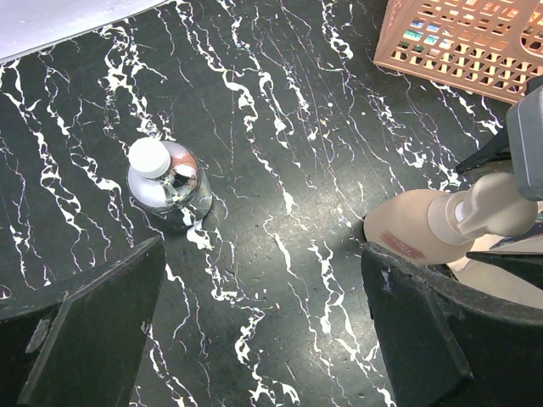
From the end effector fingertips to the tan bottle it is 20.9 cm.
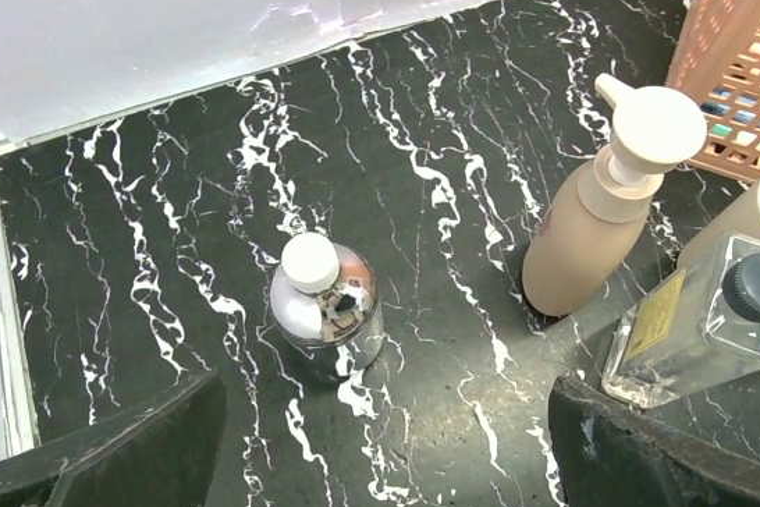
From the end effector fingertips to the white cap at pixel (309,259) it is 17.1 cm.
